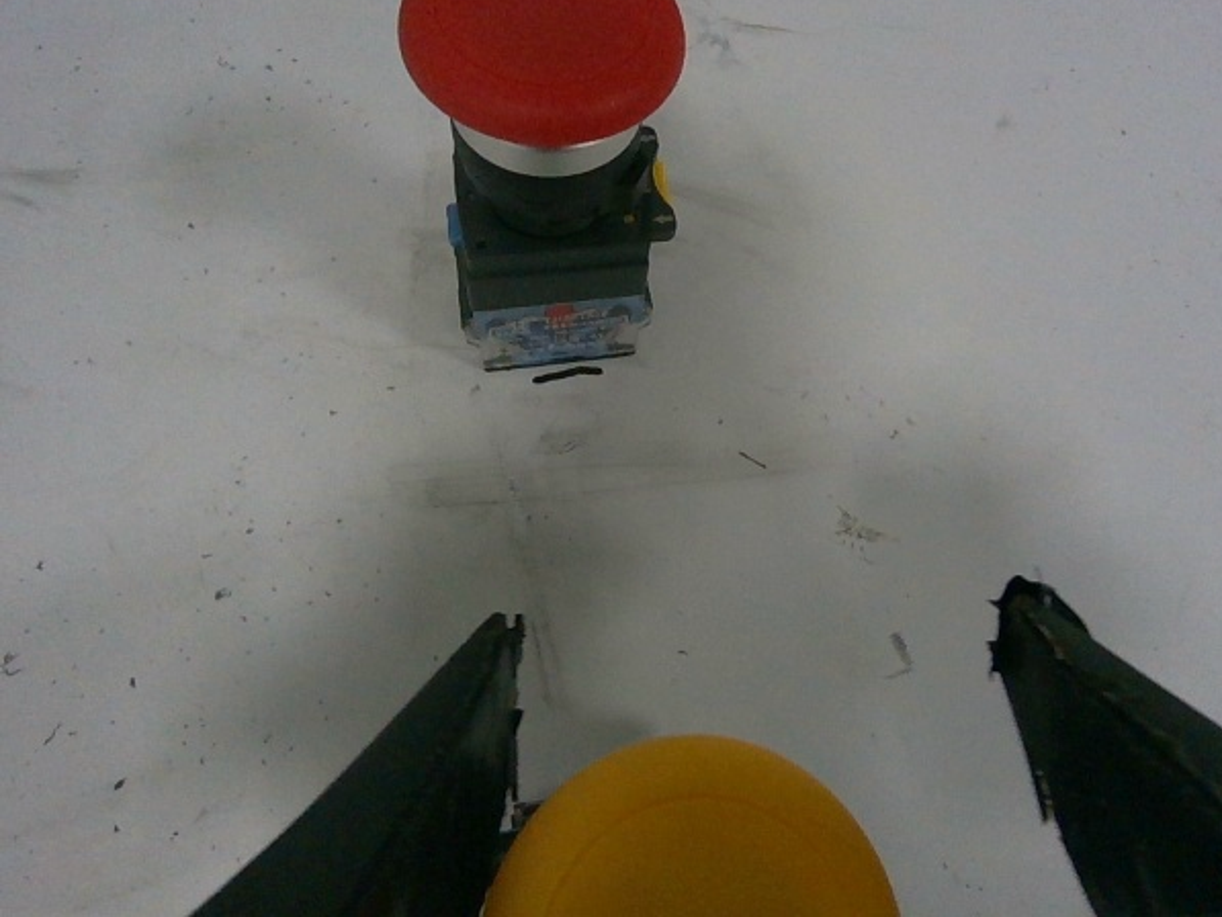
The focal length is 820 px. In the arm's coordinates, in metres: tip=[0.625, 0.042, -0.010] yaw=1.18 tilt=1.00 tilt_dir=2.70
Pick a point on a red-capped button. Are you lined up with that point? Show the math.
Red-capped button: at (543, 39)
Going straight down, the gripper lands at: (672, 693)
Gap right in the picture ≈ -0.026 m
Gap up in the picture ≈ 0.070 m
Picture right, in the arm's axes = (cos(yaw), sin(yaw)) = (cos(1.18), sin(1.18)) = (0.381, 0.925)
Picture up, in the arm's axes = (-sin(yaw), cos(yaw)) = (-0.925, 0.381)
Move = gap right × picture right + gap up × picture up = -0.026 × (0.381, 0.925) + 0.070 × (-0.925, 0.381) = (-0.075, 0.003) m
New position = tip + move = (0.625, 0.042) + (-0.075, 0.003) = (0.550, 0.045) m
Distance to move = √((-0.075)² + 0.003²) = 0.075 m
Lined up (within 0.02 m)? 0.075 ≥ 0.02, so no
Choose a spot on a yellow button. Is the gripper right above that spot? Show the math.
Yellow button: at (692, 836)
Going straight down, the gripper lands at: (672, 693)
Gap right in the picture ≈ -0.006 m, ignoring height (the point only appears right of the landing spot because of the viewpoint)
Gap up in the picture ≈ -0.025 m
Picture right, in the arm's axes = (cos(yaw), sin(yaw)) = (cos(1.18), sin(1.18)) = (0.381, 0.925)
Picture up, in the arm's axes = (-sin(yaw), cos(yaw)) = (-0.925, 0.381)
Move = gap right × picture right + gap up × picture up = -0.006 × (0.381, 0.925) + (-0.025) × (-0.925, 0.381) = (0.021, -0.015) m
New position = tip + move = (0.625, 0.042) + (0.021, -0.015) = (0.646, 0.027) m
Distance to move = √(0.021² + (-0.015)²) = 0.026 m
Lined up (within 0.02 m)? 0.026 ≥ 0.02, so no
